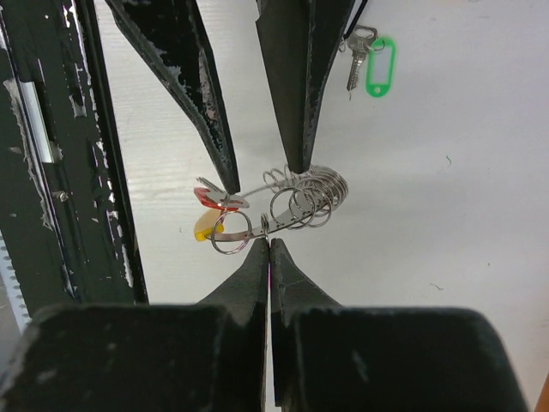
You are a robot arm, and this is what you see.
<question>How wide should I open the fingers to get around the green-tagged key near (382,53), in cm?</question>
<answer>2.2</answer>
